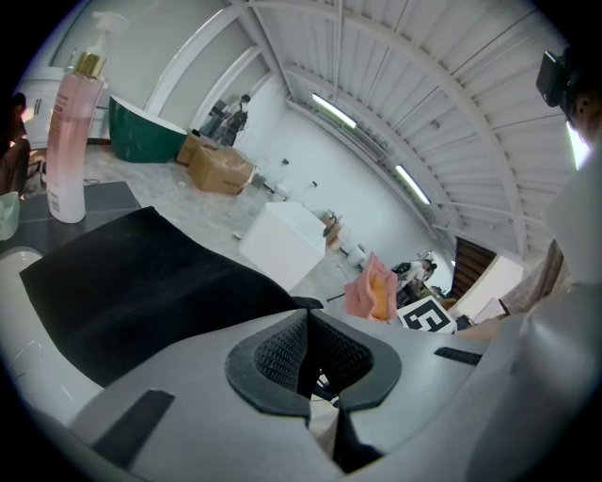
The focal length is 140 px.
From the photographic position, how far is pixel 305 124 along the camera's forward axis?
3.682 m

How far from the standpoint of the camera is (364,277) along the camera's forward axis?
60.93 inches

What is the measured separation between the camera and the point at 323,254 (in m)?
1.381

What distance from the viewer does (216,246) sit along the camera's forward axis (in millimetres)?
1247

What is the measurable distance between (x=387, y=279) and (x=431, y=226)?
138.88 inches

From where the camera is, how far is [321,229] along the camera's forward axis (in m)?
2.129

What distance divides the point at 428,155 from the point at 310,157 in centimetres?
311.1

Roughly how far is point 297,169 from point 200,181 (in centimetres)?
308.3

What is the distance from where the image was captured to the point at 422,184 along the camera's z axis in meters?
2.838

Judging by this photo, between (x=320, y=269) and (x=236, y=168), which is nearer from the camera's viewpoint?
(x=236, y=168)

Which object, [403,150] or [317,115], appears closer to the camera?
[403,150]

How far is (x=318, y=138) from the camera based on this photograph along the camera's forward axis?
378.9 centimetres

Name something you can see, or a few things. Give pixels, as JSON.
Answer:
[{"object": "pump bottle", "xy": [71, 122]}, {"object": "black cloth bag", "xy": [141, 283]}]

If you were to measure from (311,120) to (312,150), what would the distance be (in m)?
0.968

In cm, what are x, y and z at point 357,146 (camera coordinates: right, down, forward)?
(138.4, -256.9, 340.2)

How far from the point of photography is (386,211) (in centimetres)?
412.5

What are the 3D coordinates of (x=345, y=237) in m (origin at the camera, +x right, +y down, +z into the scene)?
(1.163, -0.062, 4.261)
